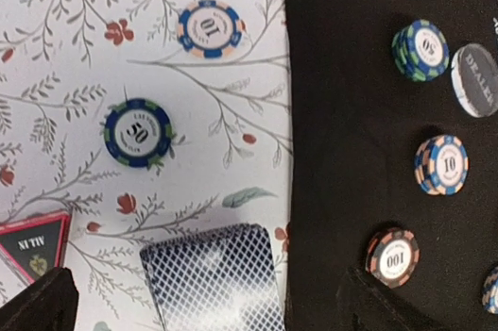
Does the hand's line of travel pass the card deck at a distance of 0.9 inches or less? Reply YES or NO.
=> NO
